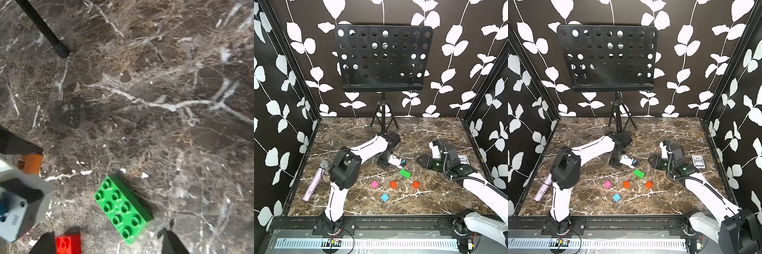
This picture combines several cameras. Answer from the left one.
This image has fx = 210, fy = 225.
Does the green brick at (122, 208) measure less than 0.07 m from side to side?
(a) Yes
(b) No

(a)

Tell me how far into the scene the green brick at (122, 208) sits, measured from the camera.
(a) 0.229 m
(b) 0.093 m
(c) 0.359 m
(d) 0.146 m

(a)

